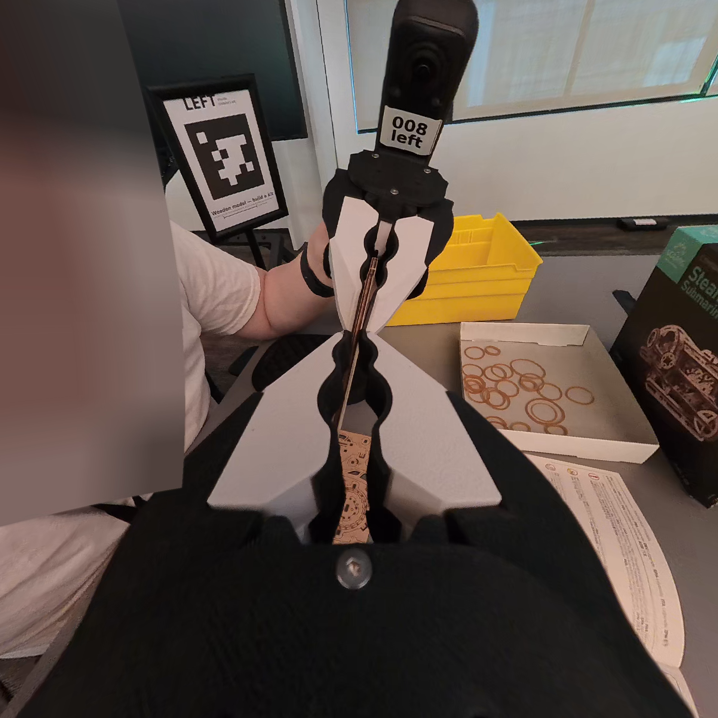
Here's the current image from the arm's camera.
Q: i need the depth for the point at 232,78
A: 66.7 centimeters
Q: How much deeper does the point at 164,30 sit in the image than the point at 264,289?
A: 58.9 centimeters
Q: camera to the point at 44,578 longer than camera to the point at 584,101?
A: no
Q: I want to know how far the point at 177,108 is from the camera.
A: 62.7 centimeters
